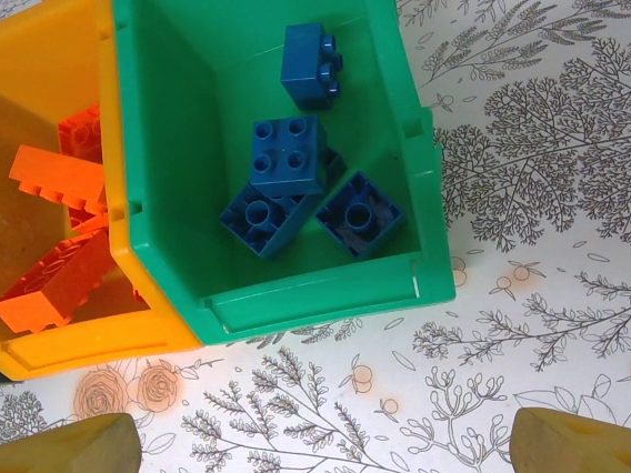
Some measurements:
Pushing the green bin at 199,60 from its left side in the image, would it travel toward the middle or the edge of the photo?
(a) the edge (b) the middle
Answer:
(b)
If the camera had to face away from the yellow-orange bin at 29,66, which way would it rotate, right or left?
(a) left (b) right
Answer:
(b)
